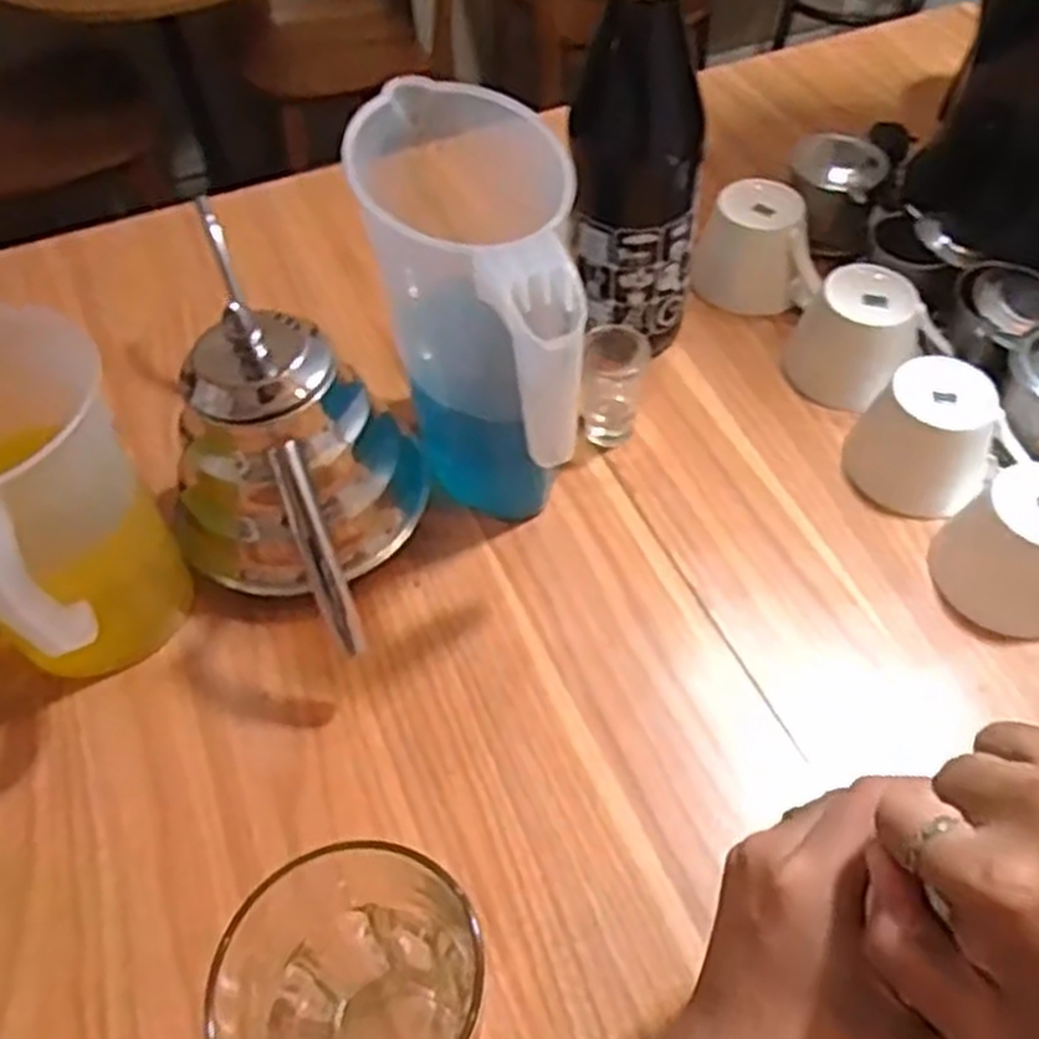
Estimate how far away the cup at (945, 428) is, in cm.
58.0
